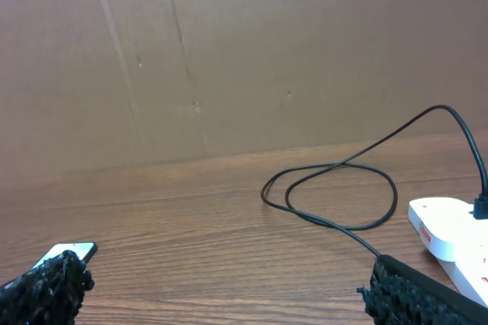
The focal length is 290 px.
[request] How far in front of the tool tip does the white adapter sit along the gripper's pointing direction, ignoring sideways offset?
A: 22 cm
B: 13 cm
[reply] B
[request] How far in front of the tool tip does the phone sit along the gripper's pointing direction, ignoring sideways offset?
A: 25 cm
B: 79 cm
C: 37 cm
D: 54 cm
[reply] A
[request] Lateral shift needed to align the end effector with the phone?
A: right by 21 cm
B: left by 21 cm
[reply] B
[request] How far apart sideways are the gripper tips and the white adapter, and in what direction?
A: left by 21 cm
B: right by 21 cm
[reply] B
